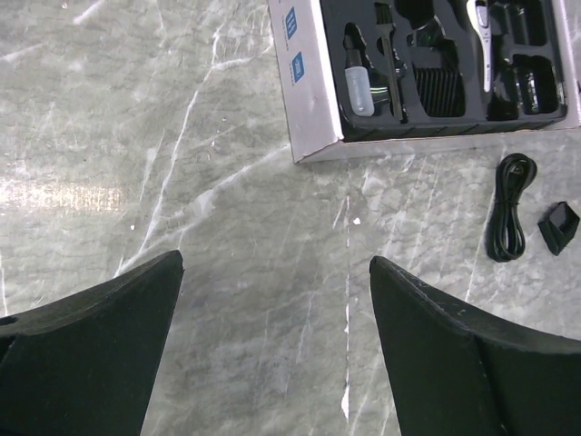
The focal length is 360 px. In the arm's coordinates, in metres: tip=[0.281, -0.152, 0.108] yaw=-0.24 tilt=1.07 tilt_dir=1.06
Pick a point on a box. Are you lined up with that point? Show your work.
Box: pixel (313, 100)
Going straight down, the gripper lands at: (217, 263)
Offset right in the picture ≈ 0.045 m
Offset up in the picture ≈ 0.103 m
Picture right, in the arm's axes = (cos(yaw), sin(yaw)) = (cos(-0.24), sin(-0.24)) = (0.971, -0.238)
Picture up, in the arm's axes = (-sin(yaw), cos(yaw)) = (0.238, 0.971)
Move = offset right · picture right + offset up · picture up = 0.045 · (0.971, -0.238) + 0.103 · (0.238, 0.971) = (0.068, 0.089) m
Goal = tip + move = (0.281, -0.152) + (0.068, 0.089) = (0.349, -0.063) m
Length of the move = √(0.068² + 0.089²) = 0.112 m
Lined up (within 0.02 m)? 0.112 ≥ 0.02, so no
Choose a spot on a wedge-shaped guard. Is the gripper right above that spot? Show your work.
Wedge-shaped guard: pixel (556, 227)
Going straight down, the gripper lands at: (217, 263)
Offset right in the picture ≈ 0.369 m
Offset up in the picture ≈ 0.044 m
Picture right, in the arm's axes = (cos(yaw), sin(yaw)) = (cos(-0.24), sin(-0.24)) = (0.971, -0.238)
Picture up, in the arm's axes = (-sin(yaw), cos(yaw)) = (0.238, 0.971)
Move = offset right · picture right + offset up · picture up = 0.369 · (0.971, -0.238) + 0.044 · (0.238, 0.971) = (0.369, -0.045) m
Goal = tip + move = (0.281, -0.152) + (0.369, -0.045) = (0.650, -0.197) m
Length of the move = √(0.369² + (-0.045)²) = 0.372 m
Lined up (within 0.02 m)? 0.372 ≥ 0.02, so no
